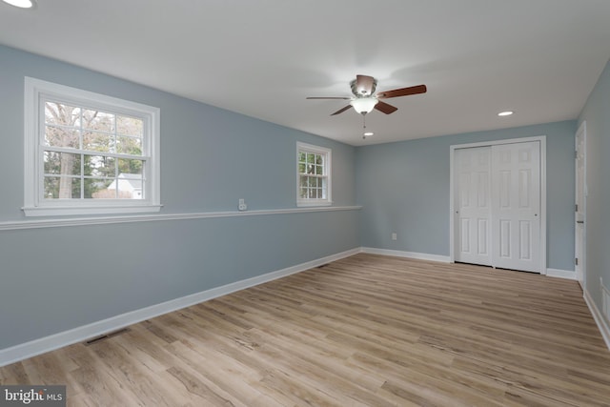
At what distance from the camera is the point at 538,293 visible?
147 inches

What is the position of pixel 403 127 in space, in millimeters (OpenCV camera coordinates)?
(1608, -1243, 4758)

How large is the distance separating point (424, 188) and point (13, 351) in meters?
5.87

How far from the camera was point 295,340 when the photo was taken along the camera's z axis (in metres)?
2.53

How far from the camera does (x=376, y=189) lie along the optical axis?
247 inches

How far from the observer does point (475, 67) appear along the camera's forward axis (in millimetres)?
2578

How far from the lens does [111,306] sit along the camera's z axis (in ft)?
9.00

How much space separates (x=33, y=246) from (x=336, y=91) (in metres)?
3.09

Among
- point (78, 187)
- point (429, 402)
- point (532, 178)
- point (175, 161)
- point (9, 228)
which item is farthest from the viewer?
point (532, 178)

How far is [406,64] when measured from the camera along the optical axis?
2.53 m

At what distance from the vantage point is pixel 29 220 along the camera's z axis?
2320 mm

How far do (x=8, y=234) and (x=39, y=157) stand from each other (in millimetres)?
638

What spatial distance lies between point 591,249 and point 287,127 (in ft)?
13.4

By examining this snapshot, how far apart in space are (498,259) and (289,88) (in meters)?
4.53

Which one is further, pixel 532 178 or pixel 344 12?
pixel 532 178

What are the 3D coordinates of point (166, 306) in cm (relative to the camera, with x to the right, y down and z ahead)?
(-149, 111, 314)

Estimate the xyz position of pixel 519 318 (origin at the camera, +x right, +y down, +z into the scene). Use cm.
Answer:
(217, 116, 295)

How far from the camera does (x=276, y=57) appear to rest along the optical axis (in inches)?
95.8

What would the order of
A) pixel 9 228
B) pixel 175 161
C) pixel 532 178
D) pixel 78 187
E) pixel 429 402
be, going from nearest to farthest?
pixel 429 402 → pixel 9 228 → pixel 78 187 → pixel 175 161 → pixel 532 178

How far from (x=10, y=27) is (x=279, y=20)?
1837mm

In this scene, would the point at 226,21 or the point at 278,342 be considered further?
the point at 278,342

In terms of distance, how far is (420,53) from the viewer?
235cm

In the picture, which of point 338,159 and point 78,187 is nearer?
point 78,187
